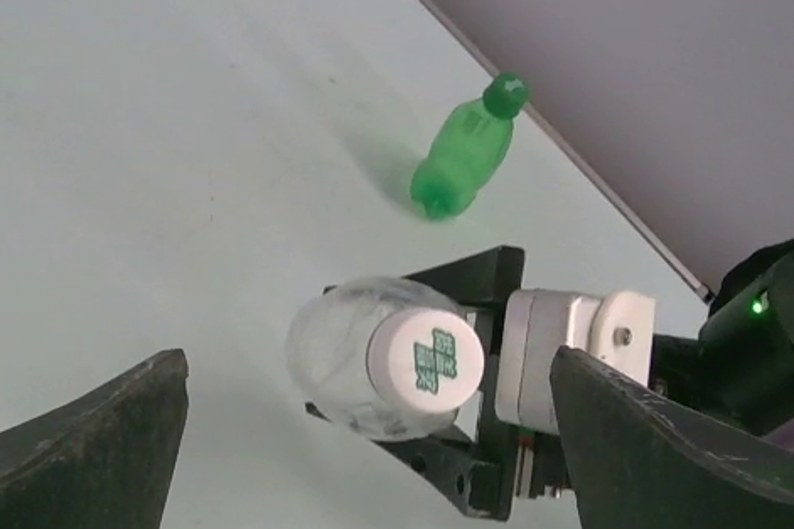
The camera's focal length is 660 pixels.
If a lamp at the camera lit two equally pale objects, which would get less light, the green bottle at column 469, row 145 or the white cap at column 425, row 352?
the green bottle
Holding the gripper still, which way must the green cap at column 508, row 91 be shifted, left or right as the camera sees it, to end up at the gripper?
left
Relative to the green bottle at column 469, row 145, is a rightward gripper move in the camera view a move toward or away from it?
toward
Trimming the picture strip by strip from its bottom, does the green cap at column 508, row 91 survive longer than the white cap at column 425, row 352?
yes
